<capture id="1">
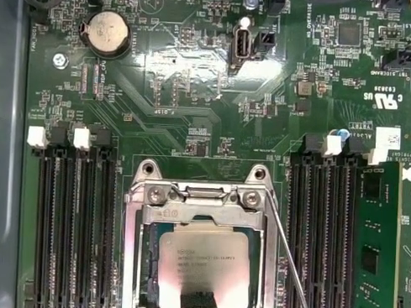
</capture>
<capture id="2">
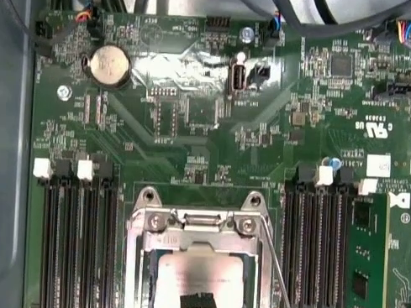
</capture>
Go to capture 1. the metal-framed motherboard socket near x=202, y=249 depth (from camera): 14.8 cm
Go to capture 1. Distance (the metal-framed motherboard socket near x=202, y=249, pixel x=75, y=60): 11.1 cm
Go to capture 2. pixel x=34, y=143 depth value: 16.7 cm
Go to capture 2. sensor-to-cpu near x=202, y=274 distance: 16.4 cm
